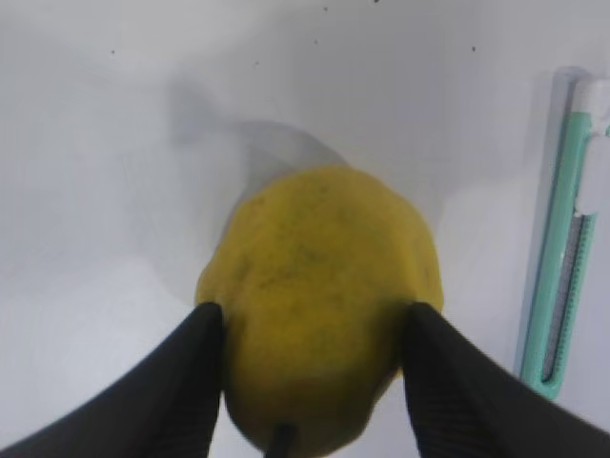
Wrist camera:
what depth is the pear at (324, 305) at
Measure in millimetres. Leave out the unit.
105
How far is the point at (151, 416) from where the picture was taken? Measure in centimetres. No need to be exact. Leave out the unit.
7
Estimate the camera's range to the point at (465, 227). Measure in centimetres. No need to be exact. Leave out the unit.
18
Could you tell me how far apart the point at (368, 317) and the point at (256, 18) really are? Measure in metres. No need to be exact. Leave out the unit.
0.10
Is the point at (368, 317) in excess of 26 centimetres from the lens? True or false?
false
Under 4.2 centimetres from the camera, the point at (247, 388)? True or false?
false
